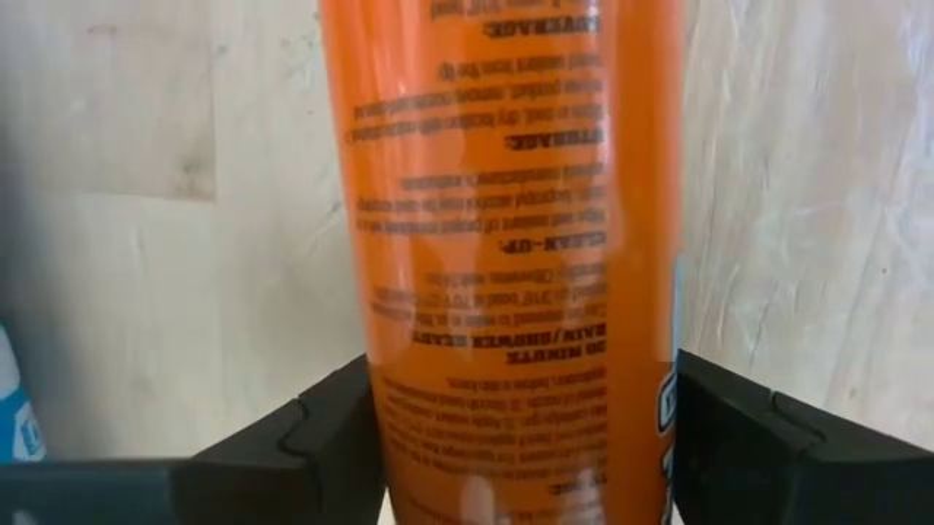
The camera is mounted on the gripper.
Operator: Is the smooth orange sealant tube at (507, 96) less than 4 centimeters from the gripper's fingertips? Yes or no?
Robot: No.
